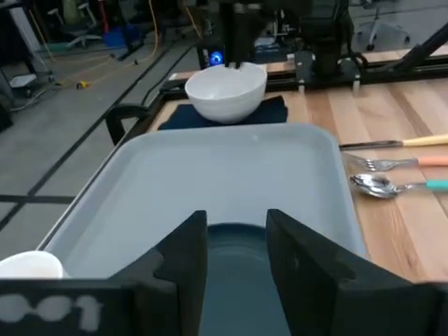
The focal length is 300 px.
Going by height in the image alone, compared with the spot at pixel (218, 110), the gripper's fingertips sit lower.
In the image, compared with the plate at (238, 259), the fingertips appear higher.
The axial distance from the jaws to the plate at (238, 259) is 17.6 cm.
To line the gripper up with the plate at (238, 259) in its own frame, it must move 14.5 cm down.
